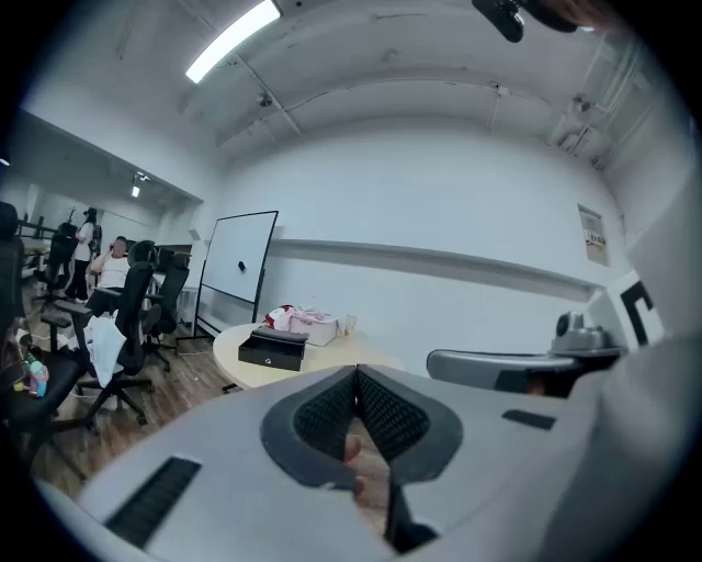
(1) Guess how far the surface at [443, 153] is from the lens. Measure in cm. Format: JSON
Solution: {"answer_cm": 113.4}
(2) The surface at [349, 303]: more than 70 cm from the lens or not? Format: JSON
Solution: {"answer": true}
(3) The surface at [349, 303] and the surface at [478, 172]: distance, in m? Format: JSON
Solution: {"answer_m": 1.547}
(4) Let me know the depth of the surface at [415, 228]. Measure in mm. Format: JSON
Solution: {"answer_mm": 1134}
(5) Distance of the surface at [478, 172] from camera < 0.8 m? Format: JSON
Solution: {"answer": false}
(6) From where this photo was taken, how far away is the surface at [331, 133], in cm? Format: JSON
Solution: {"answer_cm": 157.5}
